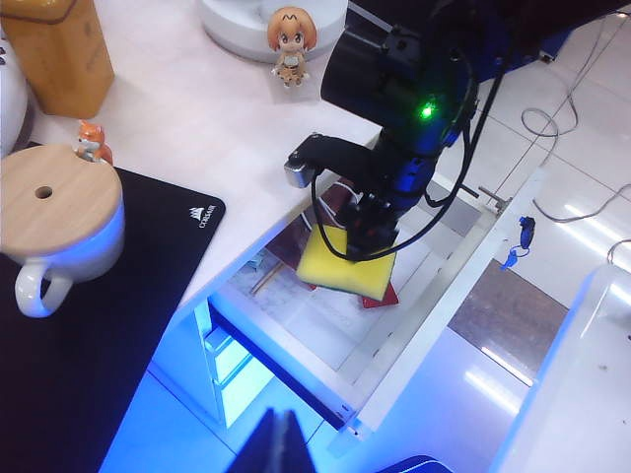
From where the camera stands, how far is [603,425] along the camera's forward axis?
16.37 inches

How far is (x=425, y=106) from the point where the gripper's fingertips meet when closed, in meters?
0.294

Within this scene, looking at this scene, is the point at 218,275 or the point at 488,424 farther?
the point at 488,424

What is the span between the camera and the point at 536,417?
0.414 m

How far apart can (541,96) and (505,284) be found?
994mm

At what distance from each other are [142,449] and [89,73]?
837 mm

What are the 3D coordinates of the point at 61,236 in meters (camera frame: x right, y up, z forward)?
(-0.188, 0.001, 0.322)

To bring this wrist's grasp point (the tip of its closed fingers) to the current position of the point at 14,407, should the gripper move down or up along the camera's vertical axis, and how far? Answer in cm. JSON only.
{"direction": "down", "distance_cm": 8.7}

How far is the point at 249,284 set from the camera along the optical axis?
542 millimetres

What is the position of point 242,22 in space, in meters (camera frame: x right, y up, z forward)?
(-0.100, 0.263, 0.547)

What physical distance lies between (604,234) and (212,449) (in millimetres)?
1415

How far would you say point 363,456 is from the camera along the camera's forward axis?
1041 mm

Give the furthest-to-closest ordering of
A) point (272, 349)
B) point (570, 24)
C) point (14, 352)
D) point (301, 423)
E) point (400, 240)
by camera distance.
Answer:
point (301, 423) > point (400, 240) > point (272, 349) > point (14, 352) > point (570, 24)

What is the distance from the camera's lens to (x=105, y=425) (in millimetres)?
334

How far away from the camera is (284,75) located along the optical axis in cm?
53.2

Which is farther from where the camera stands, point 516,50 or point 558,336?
point 558,336

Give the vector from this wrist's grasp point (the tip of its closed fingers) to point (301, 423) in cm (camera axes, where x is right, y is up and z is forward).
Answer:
(-4.5, -40.1, 96.6)

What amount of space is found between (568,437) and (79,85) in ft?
1.906

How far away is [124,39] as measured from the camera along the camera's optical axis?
572 millimetres

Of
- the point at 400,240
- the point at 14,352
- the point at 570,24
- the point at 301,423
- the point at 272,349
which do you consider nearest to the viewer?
the point at 570,24

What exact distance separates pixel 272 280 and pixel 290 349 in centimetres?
13.8

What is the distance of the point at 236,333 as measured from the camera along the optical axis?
20.29 inches

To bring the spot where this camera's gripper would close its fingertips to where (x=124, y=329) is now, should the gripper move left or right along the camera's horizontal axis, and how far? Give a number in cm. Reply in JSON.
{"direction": "left", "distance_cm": 15.6}

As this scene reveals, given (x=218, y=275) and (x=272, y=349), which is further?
(x=272, y=349)

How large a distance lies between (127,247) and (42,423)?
0.155 m

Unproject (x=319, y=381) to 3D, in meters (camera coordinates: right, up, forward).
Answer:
(-0.004, -0.139, 0.431)

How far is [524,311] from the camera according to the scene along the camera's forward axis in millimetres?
1326
